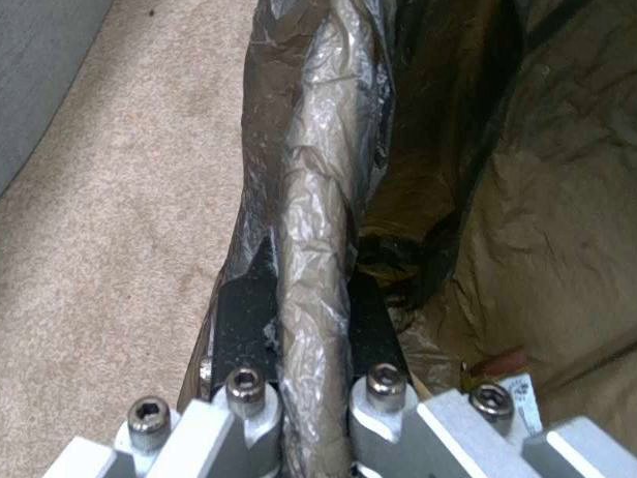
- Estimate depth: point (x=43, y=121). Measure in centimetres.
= 66
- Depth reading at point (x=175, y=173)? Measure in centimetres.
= 64
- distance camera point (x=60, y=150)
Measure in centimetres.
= 65
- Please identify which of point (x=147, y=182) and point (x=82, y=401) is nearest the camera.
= point (x=82, y=401)
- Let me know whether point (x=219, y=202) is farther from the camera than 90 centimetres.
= nope
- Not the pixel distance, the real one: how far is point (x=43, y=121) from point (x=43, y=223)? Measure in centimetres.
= 13
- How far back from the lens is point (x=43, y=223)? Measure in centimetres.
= 60
